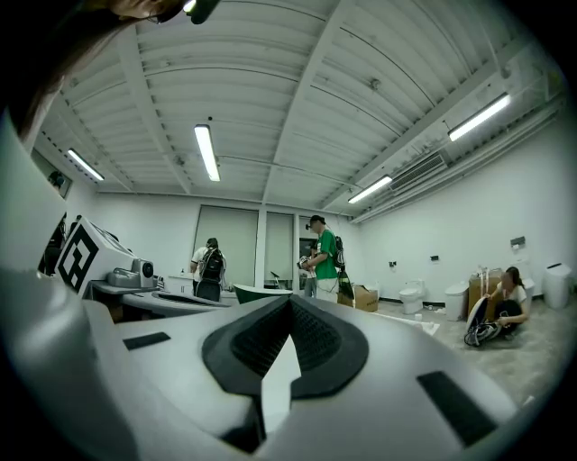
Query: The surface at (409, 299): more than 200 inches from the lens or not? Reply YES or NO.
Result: NO
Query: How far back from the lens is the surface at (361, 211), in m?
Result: ~4.430 metres
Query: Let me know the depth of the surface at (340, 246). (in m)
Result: ~1.791 metres
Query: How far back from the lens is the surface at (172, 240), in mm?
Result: ~2843 millimetres
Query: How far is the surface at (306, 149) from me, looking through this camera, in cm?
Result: ~214.7 centimetres
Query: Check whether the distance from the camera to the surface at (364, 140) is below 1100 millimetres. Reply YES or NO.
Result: NO
